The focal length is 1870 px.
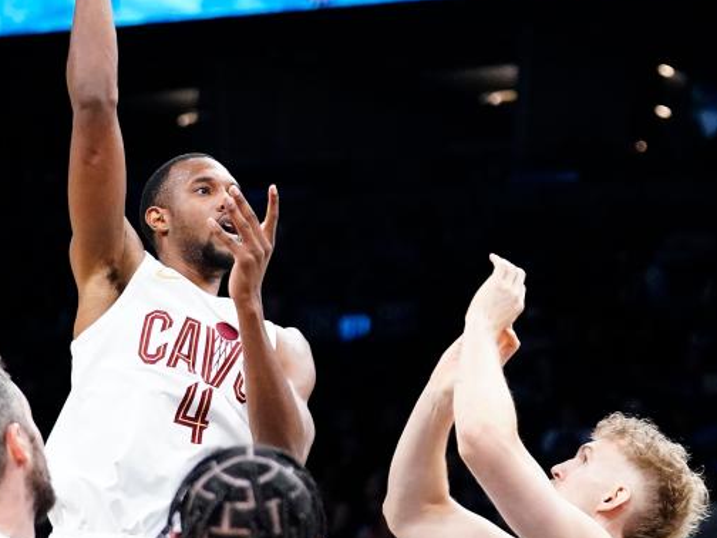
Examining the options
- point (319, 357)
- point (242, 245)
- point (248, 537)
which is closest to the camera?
point (248, 537)

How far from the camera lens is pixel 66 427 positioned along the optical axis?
4.49 m

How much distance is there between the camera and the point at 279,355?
4.69 metres

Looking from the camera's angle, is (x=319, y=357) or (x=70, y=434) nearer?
(x=70, y=434)

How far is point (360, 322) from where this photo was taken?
16.5m

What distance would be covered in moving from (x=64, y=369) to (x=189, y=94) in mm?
5780

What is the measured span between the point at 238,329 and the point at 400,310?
11.9m

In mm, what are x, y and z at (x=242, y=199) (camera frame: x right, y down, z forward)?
(-262, -156, 4209)

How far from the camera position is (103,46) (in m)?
4.41

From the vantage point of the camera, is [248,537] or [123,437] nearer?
[248,537]

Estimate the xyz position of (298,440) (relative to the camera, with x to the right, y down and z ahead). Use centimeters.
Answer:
(-14, 40, 436)

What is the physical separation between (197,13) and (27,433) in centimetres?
1407

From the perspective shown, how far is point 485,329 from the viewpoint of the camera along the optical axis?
3.67m

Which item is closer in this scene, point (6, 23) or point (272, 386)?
point (272, 386)

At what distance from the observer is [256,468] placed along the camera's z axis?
9.15 ft

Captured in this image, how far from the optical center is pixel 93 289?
4.55m

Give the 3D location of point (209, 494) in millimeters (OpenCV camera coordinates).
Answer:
(-220, 333, 2753)

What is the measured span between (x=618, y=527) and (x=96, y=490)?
1229mm

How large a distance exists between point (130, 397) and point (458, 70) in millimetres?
16492

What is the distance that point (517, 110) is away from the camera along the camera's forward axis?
18.3 metres

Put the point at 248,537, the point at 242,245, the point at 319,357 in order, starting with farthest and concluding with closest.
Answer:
1. the point at 319,357
2. the point at 242,245
3. the point at 248,537

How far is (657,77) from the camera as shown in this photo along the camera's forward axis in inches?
730

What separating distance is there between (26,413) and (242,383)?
4.40 ft
